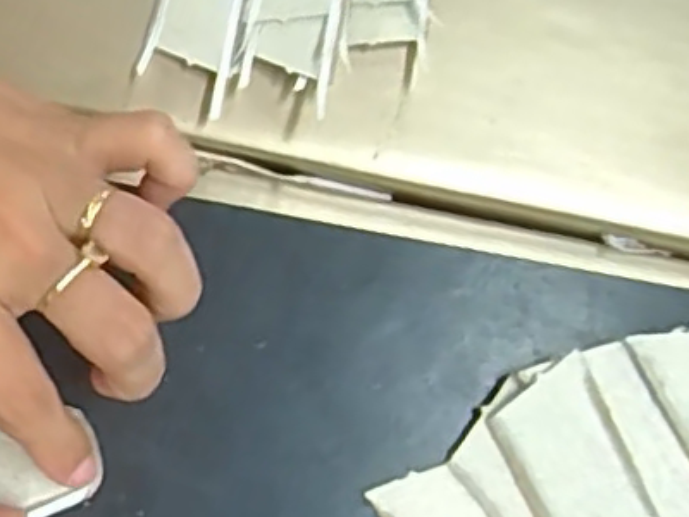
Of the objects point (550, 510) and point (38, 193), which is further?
point (550, 510)

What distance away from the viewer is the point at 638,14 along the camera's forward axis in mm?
369

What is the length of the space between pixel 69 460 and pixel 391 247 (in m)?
0.120

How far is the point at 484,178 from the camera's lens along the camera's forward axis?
1.143 ft

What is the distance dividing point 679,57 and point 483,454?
0.545 feet

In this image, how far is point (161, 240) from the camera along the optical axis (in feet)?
0.795

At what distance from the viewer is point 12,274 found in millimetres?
232

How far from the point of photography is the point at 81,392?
0.284m

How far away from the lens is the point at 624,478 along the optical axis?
0.298 m

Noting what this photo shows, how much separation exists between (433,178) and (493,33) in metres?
0.058

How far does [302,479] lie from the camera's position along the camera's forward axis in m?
0.294

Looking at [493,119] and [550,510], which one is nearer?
[550,510]

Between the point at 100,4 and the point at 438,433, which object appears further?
the point at 100,4

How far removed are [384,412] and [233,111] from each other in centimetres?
11.5

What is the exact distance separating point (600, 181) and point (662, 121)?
0.106 ft

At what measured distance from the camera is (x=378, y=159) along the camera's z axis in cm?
34.2

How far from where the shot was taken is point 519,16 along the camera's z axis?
0.359m

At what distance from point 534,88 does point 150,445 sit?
0.183 meters

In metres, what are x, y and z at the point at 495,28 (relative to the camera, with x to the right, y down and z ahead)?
(0.053, -0.083, 0.356)

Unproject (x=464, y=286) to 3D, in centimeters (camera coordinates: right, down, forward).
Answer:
(3.6, 0.9, 31.3)

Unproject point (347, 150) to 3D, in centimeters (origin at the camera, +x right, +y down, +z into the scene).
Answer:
(0.0, -3.8, 34.0)

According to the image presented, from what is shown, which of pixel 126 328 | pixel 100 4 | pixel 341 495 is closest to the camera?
pixel 126 328

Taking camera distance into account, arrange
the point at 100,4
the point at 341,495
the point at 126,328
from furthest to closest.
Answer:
the point at 100,4 → the point at 341,495 → the point at 126,328
